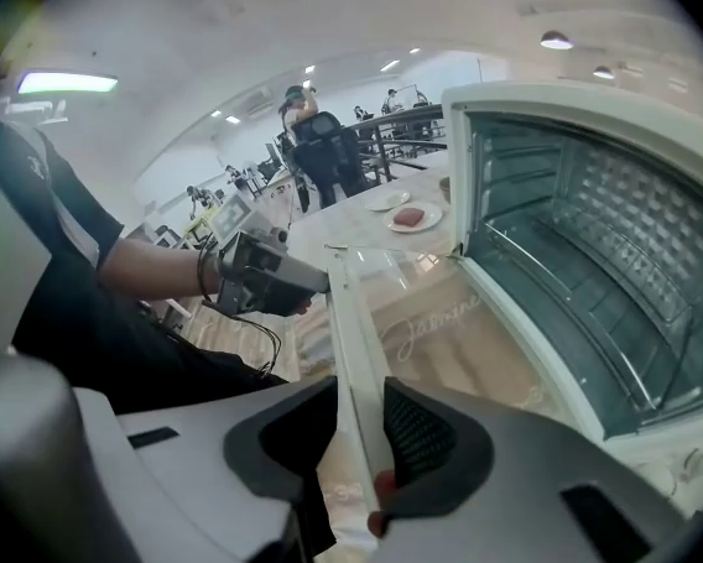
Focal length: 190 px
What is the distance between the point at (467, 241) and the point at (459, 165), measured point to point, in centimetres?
12
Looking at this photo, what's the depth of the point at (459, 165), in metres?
0.20
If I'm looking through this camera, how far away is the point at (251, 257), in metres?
0.20
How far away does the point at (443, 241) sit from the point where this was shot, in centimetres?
36
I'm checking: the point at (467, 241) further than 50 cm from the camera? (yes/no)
No
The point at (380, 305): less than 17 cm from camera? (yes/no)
No
